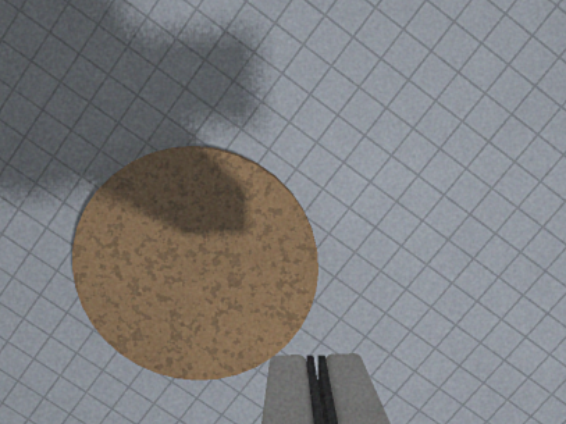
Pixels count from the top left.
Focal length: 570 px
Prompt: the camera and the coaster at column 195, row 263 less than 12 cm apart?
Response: no

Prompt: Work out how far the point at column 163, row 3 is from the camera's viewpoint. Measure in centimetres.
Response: The distance from the camera to the point at column 163, row 3 is 19.8 cm.

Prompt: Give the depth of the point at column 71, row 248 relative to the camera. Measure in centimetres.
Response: Seen from the camera, the point at column 71, row 248 lies at a depth of 22.4 cm.

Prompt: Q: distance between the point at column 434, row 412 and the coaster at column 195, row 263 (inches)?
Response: As the crow flies, the point at column 434, row 412 to the coaster at column 195, row 263 is 4.6 in.

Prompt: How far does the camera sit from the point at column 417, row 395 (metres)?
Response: In this image, the depth of the point at column 417, row 395 is roughly 0.243 m.

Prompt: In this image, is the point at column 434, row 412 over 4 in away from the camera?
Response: yes

